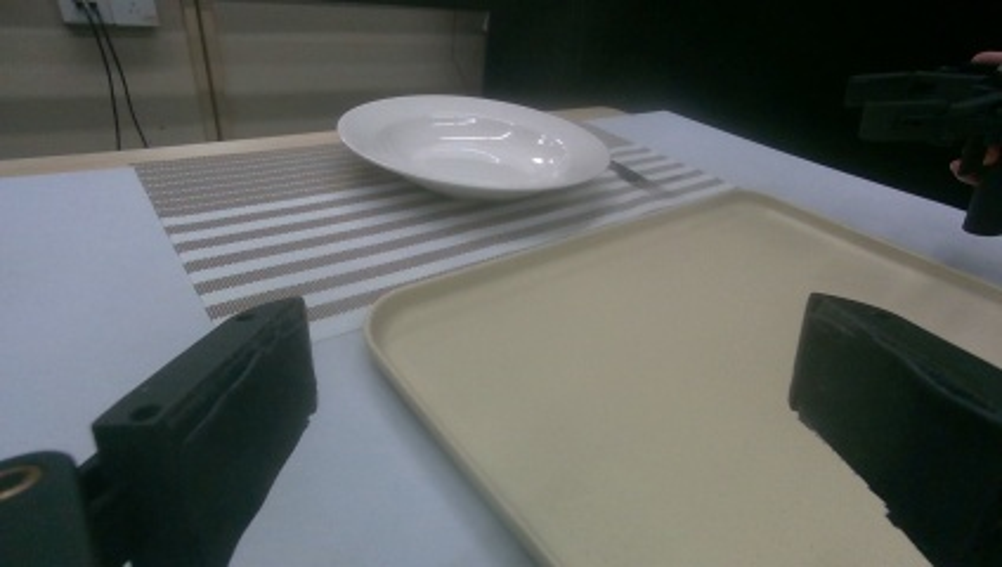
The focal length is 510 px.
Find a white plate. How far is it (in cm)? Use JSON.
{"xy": [480, 147], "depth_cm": 46.4}
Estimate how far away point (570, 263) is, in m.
0.318
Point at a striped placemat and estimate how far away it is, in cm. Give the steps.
Pixel: (289, 220)
Endpoints: (180, 256), (657, 208)
Apparent size = sqrt((657 - 180)^2 + (256 - 208)^2) = 479 px
True size: about 33.5 cm
Distance from the camera = focal length * true size / apparent size = 510 * 33.5 / 479 = 35.7 cm
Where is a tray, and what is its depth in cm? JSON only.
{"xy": [587, 360], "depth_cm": 24.5}
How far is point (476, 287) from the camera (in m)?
0.282
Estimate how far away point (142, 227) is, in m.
0.298
